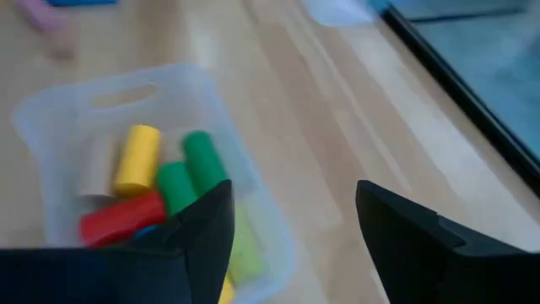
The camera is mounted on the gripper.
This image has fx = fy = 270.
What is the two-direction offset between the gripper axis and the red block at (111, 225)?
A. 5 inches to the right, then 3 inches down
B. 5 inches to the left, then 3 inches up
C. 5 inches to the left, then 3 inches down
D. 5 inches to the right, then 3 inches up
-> C
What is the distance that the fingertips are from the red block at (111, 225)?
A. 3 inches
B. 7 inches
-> B
